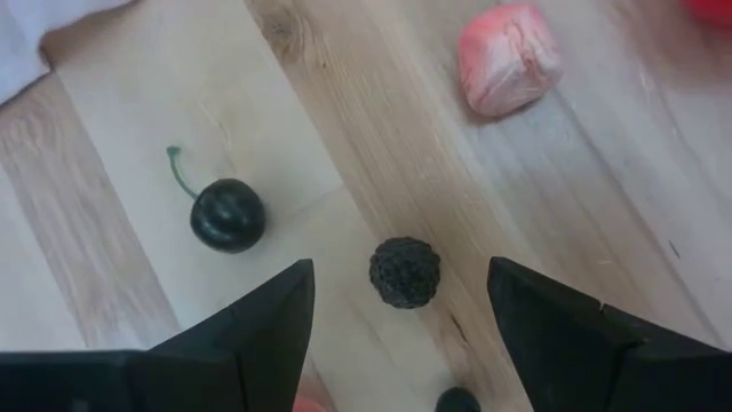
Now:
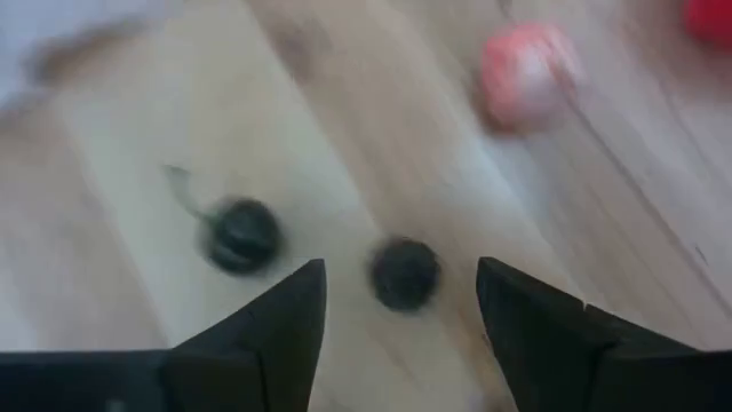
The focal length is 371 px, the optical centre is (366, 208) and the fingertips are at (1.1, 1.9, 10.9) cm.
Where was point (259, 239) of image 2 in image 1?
[244, 220]
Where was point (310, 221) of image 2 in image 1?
[296, 206]
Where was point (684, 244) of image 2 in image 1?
[657, 238]
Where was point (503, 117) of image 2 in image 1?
[477, 105]
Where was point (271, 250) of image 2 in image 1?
[259, 231]
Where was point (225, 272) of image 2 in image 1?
[215, 249]
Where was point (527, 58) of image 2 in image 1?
[497, 45]
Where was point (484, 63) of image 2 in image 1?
[459, 49]
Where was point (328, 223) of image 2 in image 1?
[313, 208]
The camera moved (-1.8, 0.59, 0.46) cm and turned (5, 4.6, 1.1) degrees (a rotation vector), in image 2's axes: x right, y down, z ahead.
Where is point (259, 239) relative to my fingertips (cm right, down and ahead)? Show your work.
In image 1: (244, 220)
Lens distortion: small
Without the rotation = (244, 220) rotated by (-5, -4.6, -1.1) degrees = (210, 256)
Shift in x = 210 - 259 = -49 px
Pixels from centre = 210 - 366 = -156 px
Depth = (focal length * move right - pixels from centre * move ahead) / shift = (371 * (-1.8) - (-156) * 0.46) / (-49) = (-667.8 - (-71.76)) / (-49) = -596.04 / (-49) = 12.2 cm
Right of the camera = (x - centre x) * depth / focal length = (259 - 366) * 12.2 / 371 = -3.5 cm
Down from the camera = (y - centre y) * depth / focal length = (239 - 208) * 12.2 / 371 = 1.0 cm
Offset = (right, down, depth) - fingertips = (-3.5, 1.0, 12.2) - (1.1, 1.9, 10.9) = (-4.6, -0.9, 1.3) cm
Between the fingers? maybe
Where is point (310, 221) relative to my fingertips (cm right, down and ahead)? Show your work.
In image 1: (296, 206)
Lens distortion: small
Without the rotation = (296, 206) rotated by (-5, -4.6, -1.1) degrees = (265, 240)
Shift in x = 265 - 310 = -45 px
Pixels from centre = 265 - 366 = -101 px
Depth = (focal length * move right - pixels from centre * move ahead) / shift = (371 * (-1.8) - (-101) * 0.46) / (-45) = (-667.8 - (-46.46)) / (-45) = -621.34 / (-45) = 13.8 cm
Right of the camera = (x - centre x) * depth / focal length = (310 - 366) * 13.8 / 371 = -2.1 cm
Down from the camera = (y - centre y) * depth / focal length = (221 - 208) * 13.8 / 371 = 0.5 cm
Offset = (right, down, depth) - fingertips = (-2.1, 0.5, 13.8) - (1.1, 1.9, 10.9) = (-3.2, -1.4, 2.9) cm
Between the fingers? no
